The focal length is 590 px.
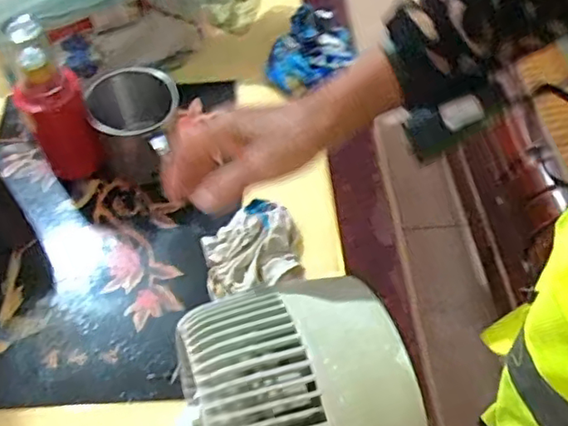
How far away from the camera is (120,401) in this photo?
677mm

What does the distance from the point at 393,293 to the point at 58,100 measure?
49.5 centimetres

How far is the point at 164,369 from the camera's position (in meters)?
0.696

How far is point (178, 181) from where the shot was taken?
1.491 ft

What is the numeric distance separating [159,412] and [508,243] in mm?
720

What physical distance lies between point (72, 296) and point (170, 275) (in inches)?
5.15

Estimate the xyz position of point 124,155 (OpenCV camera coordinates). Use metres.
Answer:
(-0.257, -0.091, 0.931)

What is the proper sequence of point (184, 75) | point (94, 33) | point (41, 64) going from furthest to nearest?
point (184, 75) → point (94, 33) → point (41, 64)

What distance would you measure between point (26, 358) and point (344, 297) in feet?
1.539

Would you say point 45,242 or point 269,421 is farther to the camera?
point 45,242

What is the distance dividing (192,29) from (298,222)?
40.1cm

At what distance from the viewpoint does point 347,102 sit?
414 millimetres

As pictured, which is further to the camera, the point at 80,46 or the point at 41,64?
the point at 80,46

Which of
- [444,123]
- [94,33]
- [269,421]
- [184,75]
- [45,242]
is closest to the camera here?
[444,123]

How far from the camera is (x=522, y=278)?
1.075 m

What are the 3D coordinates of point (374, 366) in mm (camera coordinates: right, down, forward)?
(61, 105, 400)

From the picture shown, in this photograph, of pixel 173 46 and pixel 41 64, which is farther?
pixel 173 46

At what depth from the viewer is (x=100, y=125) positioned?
2.548ft

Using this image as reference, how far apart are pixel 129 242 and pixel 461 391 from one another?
707 mm

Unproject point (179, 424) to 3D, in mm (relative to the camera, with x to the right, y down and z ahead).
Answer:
(-112, 227, 611)

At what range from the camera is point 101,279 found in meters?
0.766

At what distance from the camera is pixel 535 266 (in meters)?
1.031

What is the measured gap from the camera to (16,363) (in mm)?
703
